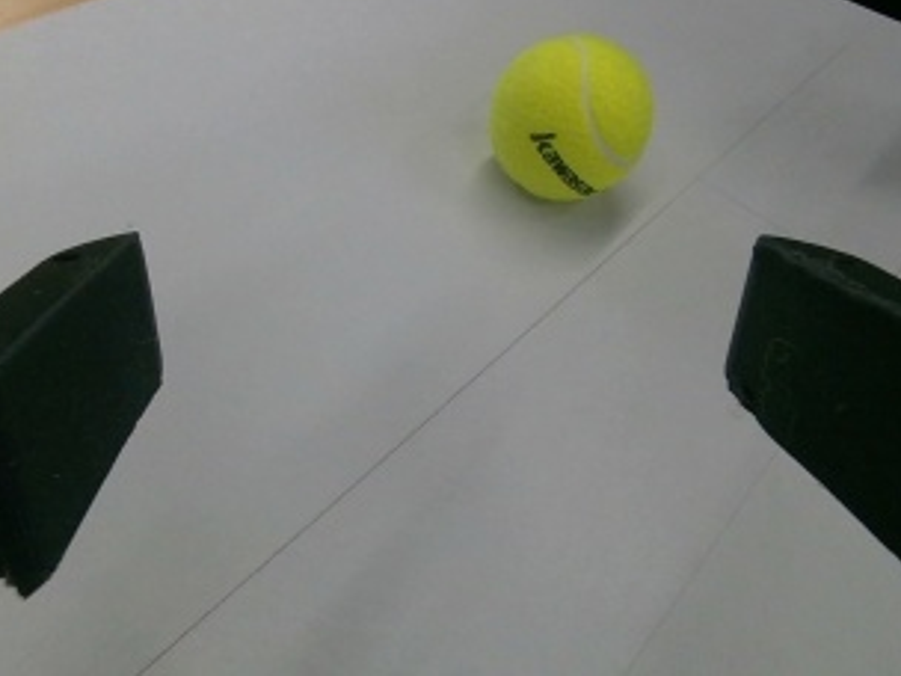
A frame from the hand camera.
Determine the physical width of the tennis ball.

6.2cm.

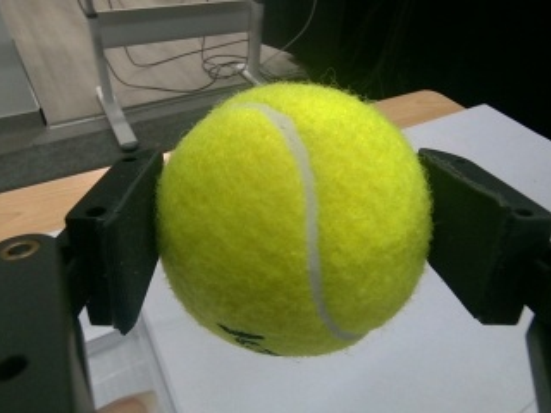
Determine the physical width of the yellow-green tennis ball.

6.6cm.

